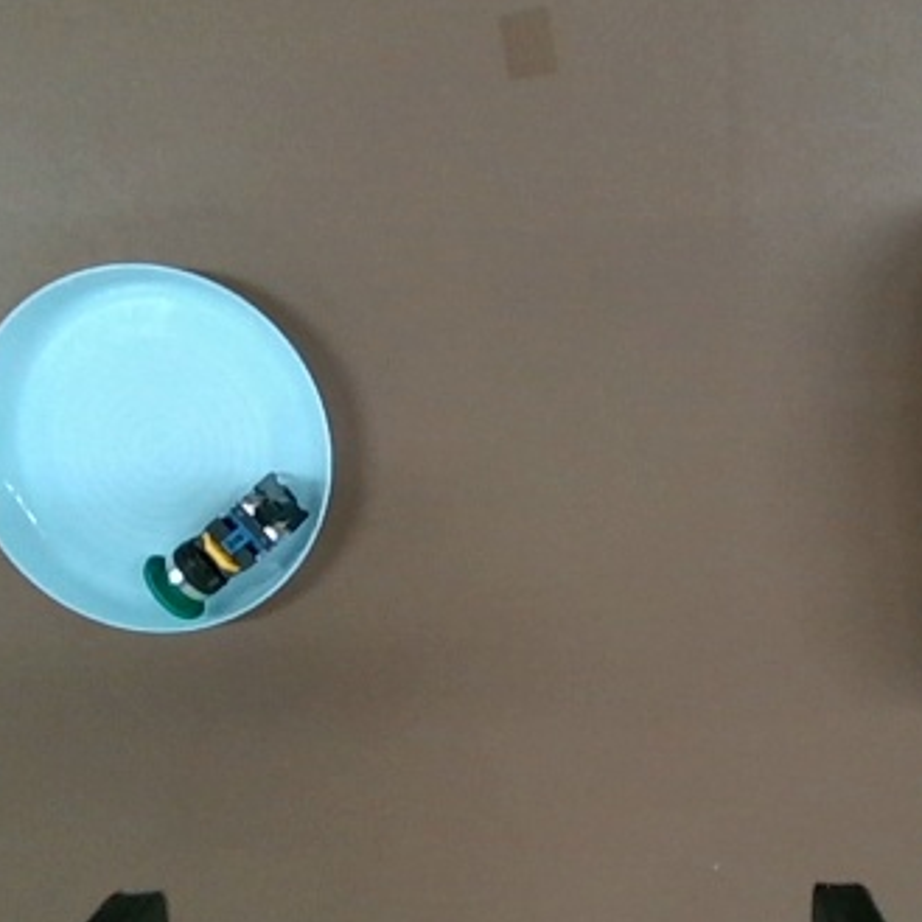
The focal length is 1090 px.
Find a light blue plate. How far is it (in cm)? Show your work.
Position in the image: (138, 393)
Endpoints: (68, 606), (226, 290)
Apparent span = √((226 − 68)² + (606 − 290)²) = 353 px
Actual span ≈ 18.2 cm
Distance = focal length × actual span / apparent span = 1090 × 18.2 / 353 = 56.2 cm
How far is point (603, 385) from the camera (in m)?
0.54
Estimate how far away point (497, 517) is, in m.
0.55
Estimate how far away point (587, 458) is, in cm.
54.7
